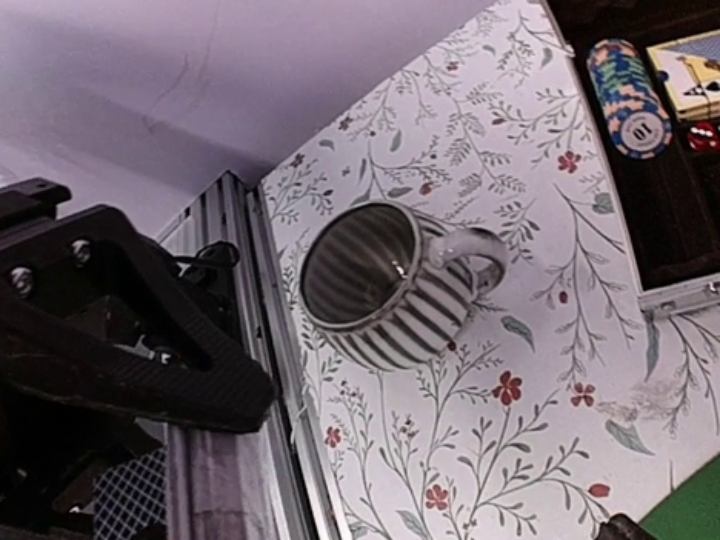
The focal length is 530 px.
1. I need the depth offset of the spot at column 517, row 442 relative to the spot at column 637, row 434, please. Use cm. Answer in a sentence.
The spot at column 517, row 442 is farther from the camera than the spot at column 637, row 434 by 3.8 cm.
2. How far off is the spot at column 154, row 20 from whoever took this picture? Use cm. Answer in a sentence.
Looking through the camera, the spot at column 154, row 20 is about 47.0 cm away.
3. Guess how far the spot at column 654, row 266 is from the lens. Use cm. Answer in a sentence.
Seen from the camera, the spot at column 654, row 266 lies at a depth of 24.4 cm.
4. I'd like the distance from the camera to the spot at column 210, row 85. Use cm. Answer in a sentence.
From where the picture was taken, the spot at column 210, row 85 is about 53.8 cm away.
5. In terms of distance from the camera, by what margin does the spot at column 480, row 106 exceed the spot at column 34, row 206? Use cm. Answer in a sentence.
The offset in depth of the spot at column 480, row 106 relative to the spot at column 34, row 206 is 29.4 cm.
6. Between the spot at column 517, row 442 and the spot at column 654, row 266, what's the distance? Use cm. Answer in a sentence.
The distance from the spot at column 517, row 442 to the spot at column 654, row 266 is 12.2 cm.
